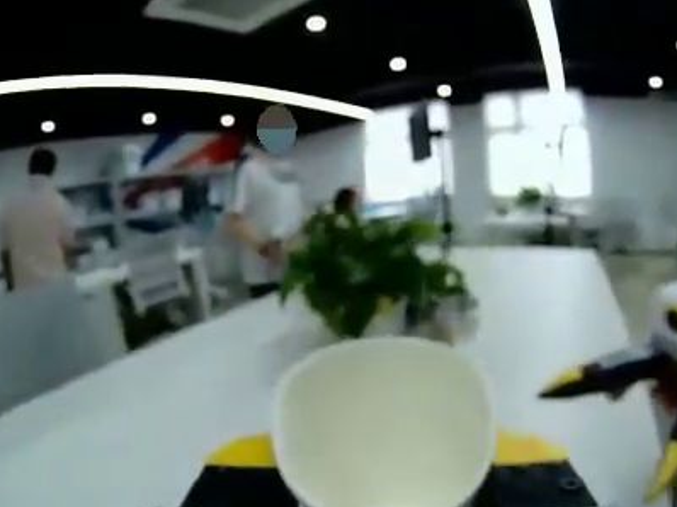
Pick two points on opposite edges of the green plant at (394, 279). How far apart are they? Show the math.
True size ~ 38.8 cm
Endpoints: (287, 270), (465, 285)
Apparent size = sqrt((465 - 287)**2 + (285 - 270)**2) = 179 px
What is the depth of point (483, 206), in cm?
535.7
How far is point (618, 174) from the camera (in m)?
4.185
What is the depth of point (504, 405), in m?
0.536
